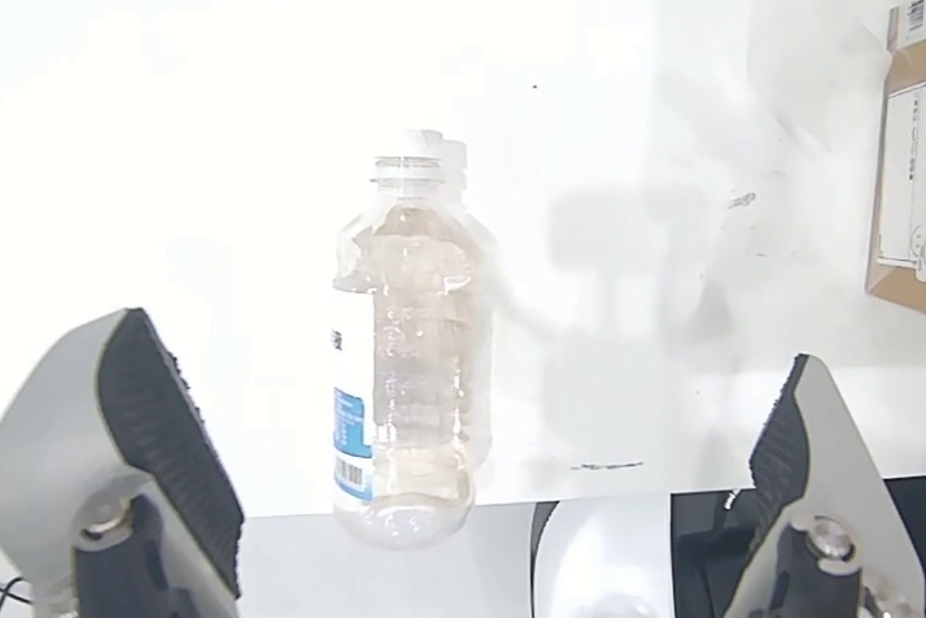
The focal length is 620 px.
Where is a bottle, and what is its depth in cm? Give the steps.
Pixel: (414, 312)
Opposite edges: (411, 131), (411, 547)
Span in pixels = 547 − 131 = 416 px
True span ≈ 19.0 cm
Depth = focal length × true span ÷ span in pixels = 620 × 19.0 ÷ 416 = 28.3 cm
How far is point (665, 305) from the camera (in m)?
0.301
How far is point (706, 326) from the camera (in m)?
0.302
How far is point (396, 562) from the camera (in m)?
1.042
